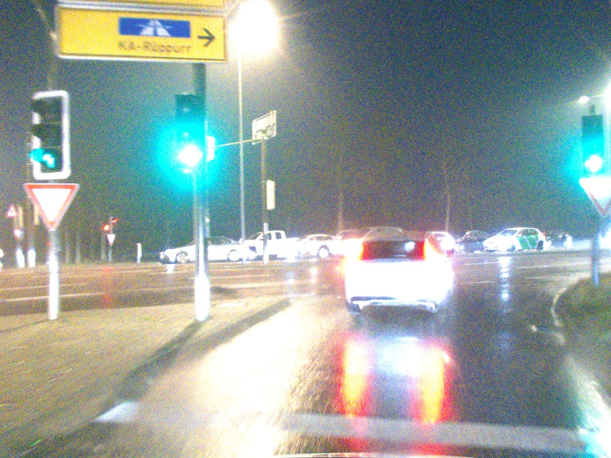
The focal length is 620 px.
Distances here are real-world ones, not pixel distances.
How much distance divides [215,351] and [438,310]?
3981 millimetres

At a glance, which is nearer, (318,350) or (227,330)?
(318,350)

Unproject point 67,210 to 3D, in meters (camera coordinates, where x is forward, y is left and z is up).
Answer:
(10.15, 3.86, 0.28)

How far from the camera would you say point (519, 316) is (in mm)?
10698

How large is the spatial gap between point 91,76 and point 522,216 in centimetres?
6327

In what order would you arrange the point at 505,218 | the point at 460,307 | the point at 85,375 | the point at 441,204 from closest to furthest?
1. the point at 85,375
2. the point at 460,307
3. the point at 441,204
4. the point at 505,218

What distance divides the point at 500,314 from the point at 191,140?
6.14 metres

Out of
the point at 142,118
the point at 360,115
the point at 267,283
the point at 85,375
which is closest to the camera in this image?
the point at 85,375

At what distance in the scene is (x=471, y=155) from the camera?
63856mm

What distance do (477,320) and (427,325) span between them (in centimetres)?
105

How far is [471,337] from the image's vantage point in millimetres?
8882

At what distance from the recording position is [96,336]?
8.55m

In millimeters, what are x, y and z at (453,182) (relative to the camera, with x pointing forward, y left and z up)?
(51707, -12551, 3784)

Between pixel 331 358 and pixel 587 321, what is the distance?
432 centimetres

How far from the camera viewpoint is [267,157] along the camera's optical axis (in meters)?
26.2

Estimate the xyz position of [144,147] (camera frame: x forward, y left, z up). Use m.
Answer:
(9.54, 2.46, 1.18)

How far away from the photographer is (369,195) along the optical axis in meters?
62.3

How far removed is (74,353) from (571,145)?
32.1 feet

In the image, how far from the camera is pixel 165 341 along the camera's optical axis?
8.04 m

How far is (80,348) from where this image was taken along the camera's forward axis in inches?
301

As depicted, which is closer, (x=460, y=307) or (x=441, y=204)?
(x=460, y=307)

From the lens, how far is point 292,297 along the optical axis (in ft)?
46.9

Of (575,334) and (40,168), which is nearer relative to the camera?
(575,334)
